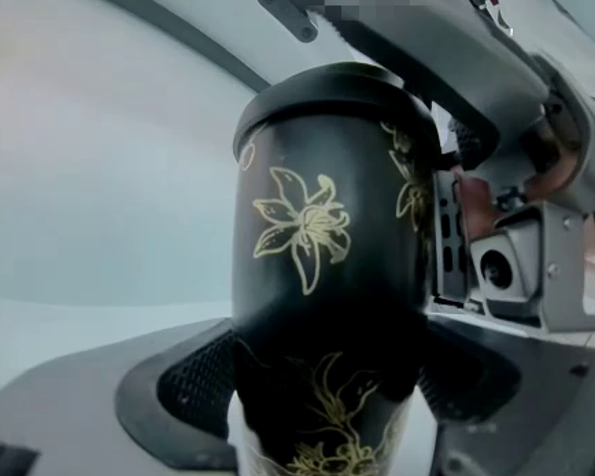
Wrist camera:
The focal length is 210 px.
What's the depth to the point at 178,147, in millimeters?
700 millimeters
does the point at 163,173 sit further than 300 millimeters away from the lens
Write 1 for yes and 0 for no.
1
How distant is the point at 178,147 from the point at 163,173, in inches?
4.7 inches
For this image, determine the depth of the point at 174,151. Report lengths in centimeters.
68.9 centimeters
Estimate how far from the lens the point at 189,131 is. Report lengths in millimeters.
718 millimeters
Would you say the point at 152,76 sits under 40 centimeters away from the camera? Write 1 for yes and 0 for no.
0
